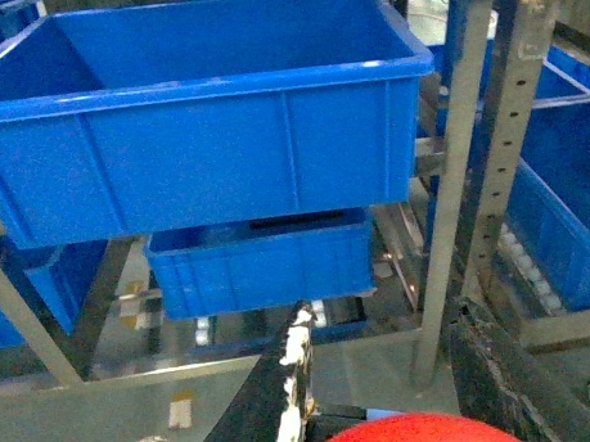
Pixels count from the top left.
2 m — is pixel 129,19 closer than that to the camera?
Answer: Yes.
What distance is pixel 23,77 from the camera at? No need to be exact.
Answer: 65 cm.
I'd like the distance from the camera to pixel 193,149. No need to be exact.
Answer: 52 cm.
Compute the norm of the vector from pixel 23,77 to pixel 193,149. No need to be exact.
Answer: 29 cm.
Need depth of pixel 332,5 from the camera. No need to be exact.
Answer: 76 cm.
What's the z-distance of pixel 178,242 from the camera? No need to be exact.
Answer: 104 cm.
